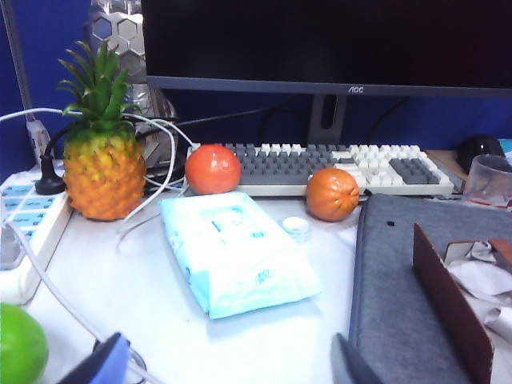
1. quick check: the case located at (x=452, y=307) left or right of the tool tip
right
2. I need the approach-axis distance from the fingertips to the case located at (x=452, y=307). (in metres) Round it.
0.16 m
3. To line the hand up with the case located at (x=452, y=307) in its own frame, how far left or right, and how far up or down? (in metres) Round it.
0.17 m right; 0.15 m down
